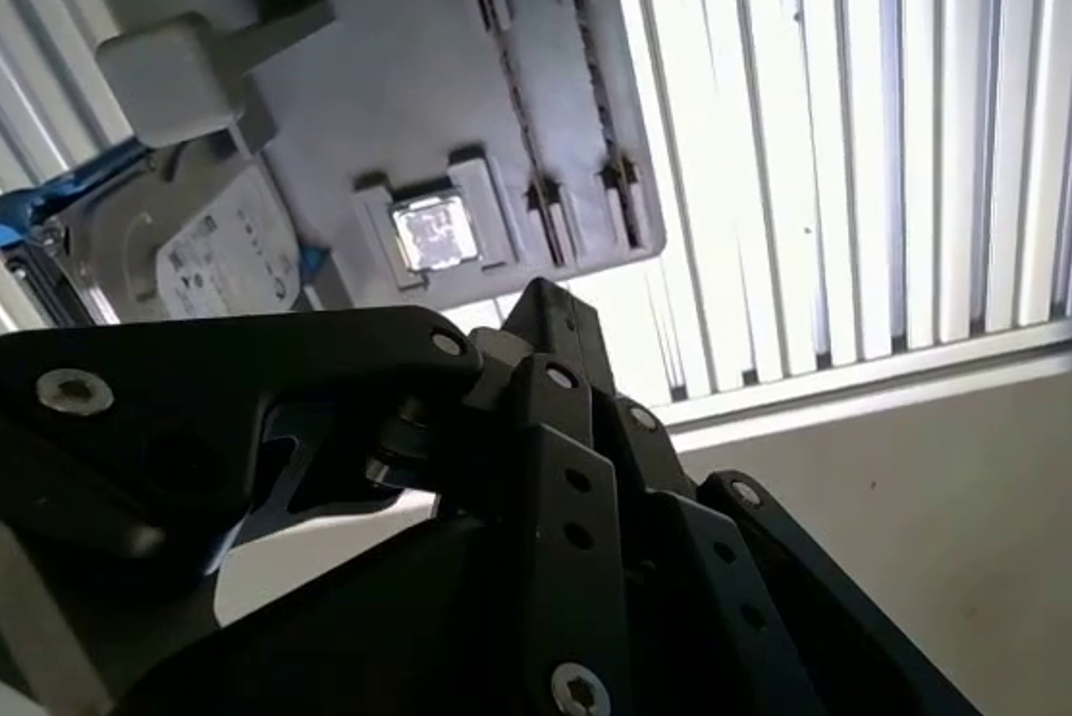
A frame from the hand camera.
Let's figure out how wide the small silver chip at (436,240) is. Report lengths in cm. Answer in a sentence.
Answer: In reality, the small silver chip at (436,240) is 3.6 cm wide.
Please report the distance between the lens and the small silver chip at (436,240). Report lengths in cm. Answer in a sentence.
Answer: The distance from the camera to the small silver chip at (436,240) is 35.8 cm.
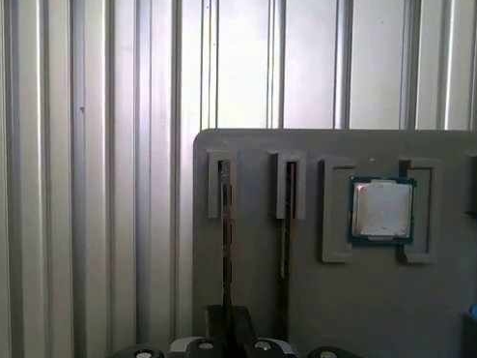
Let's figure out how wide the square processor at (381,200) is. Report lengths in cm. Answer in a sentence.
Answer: In reality, the square processor at (381,200) is 3.4 cm wide.
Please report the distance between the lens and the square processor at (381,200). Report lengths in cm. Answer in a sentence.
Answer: The distance from the camera to the square processor at (381,200) is 20.7 cm.
